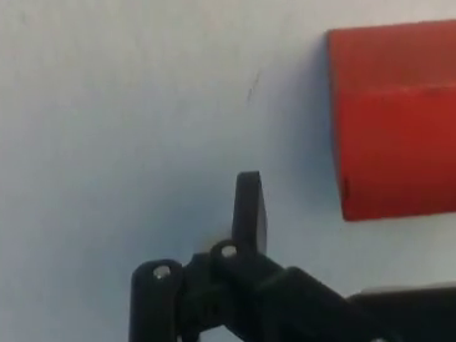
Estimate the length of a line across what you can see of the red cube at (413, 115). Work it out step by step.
True size: about 6.8 cm
Edges: (406, 23), (421, 214)
Apparent size = sqrt((421 - 406)^2 + (214 - 23)^2) = 192 px
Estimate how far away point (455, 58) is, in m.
0.248
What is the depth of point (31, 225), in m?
0.322
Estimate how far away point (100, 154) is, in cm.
30.1
